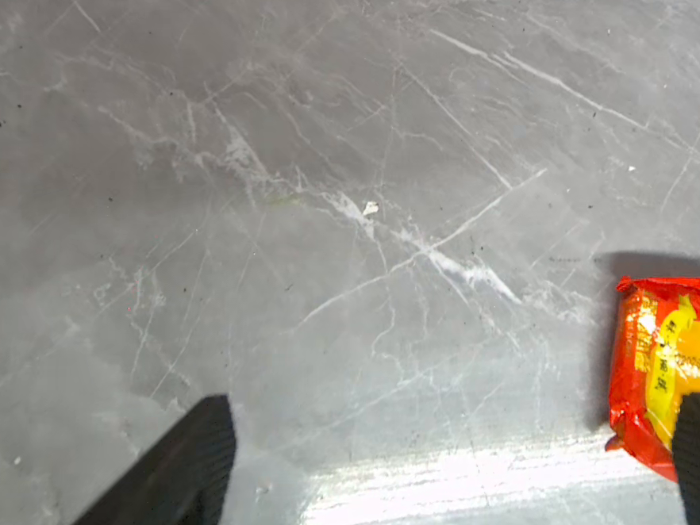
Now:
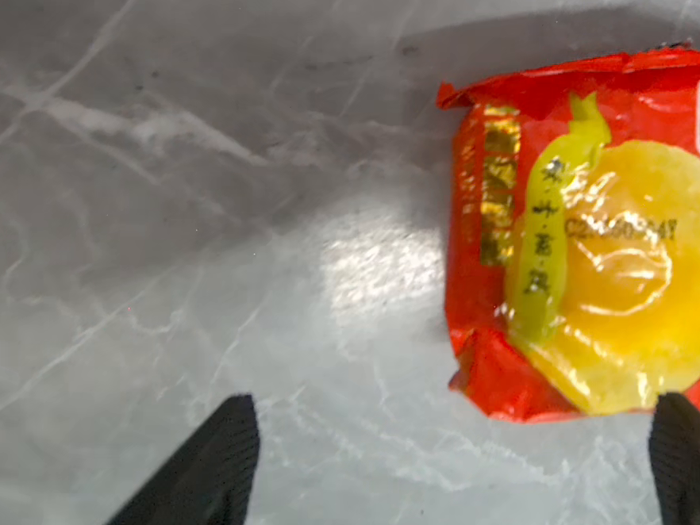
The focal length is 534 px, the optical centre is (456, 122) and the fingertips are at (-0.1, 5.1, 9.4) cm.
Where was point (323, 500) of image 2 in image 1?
out of view
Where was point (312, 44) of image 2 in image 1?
[554, 248]
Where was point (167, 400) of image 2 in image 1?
[433, 437]
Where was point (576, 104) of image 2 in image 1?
[680, 297]
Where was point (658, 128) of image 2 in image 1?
out of view
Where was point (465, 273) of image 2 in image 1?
[623, 375]
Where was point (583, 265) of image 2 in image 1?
[682, 380]
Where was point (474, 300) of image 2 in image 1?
[628, 389]
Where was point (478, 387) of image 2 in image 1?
[627, 441]
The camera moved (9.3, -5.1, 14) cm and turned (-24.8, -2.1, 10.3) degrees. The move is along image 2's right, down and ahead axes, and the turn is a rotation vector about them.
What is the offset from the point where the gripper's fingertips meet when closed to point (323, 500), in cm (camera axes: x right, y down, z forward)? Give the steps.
Match in image 1: out of view, so can't triangulate
Depth by eye ≈ 15.7 cm
Right of the camera ≈ -3.9 cm
Down from the camera ≈ 10.4 cm
Offset = (right, down, depth) - fingertips = (-3.9, 10.4, 15.7) - (-0.1, 5.1, 9.4) = (-3.8, 5.3, 6.3) cm
If I closed now, would that point be between the fingertips? no
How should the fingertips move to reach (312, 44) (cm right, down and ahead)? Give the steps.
Match in image 1: (554, 248)
Lens distortion: small
With the camera's turn undone = (554, 248) rotated by (24.8, 2.1, -10.3) degrees = (575, -7)
Disparity in x = 575 - 312 = 263 px
Pixels from centre = 575 - 456 = 119 px
Depth = (focal length * move right - pixels from centre * move ahead) / disparity = (534 * 9.3 - 119 * 14) / 263 = (4966.2 - 1666) / 263 = 3300.2 / 263 = 12.5 cm
Right of the camera = (x - centre x) * depth / focal length = (312 - 456) * 12.5 / 534 = -3.4 cm
Down from the camera = (y - centre y) * depth / focal length = (44 - 122) * 12.5 / 534 = -1.8 cm
Offset = (right, down, depth) - fingertips = (-3.4, -1.8, 12.5) - (-0.1, 5.1, 9.4) = (-3.3, -6.9, 3.1) cm
If I closed now, would that point be between the fingertips? no
